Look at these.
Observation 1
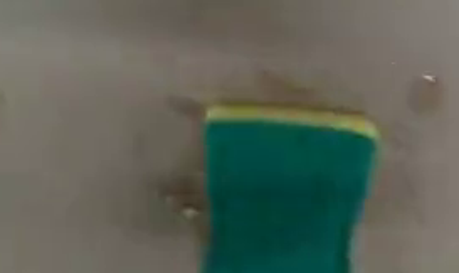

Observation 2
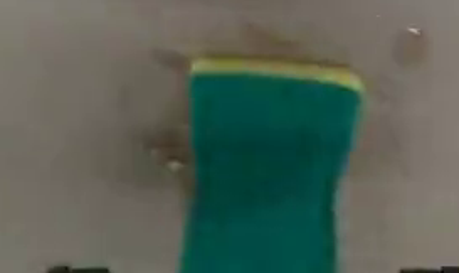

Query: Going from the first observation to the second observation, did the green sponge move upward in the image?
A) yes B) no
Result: A
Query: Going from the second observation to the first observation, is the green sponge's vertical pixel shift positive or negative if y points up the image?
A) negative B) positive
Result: A
